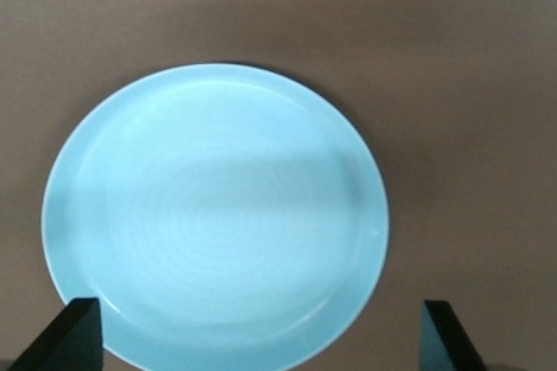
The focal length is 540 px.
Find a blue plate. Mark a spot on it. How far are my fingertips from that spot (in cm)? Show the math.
Where the fingertips would meet: at (260, 330), depth: about 16.4 cm
Blue plate: at (214, 204), depth: about 30.7 cm
Ahead = object depth - fingertip depth = 30.7 - 16.4 = 14.3 cm
Right of the fingertips: about -3.5 cm
Down from the fingertips: about -1.8 cm
Distance = sqrt(ahead^2 + right^2 + down^2) = sqrt(14.3^2 + (-3.5)^2 + (-1.8)^2) = 14.8 cm
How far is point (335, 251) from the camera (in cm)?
31.7
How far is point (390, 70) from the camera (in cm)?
30.0
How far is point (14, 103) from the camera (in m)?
0.288
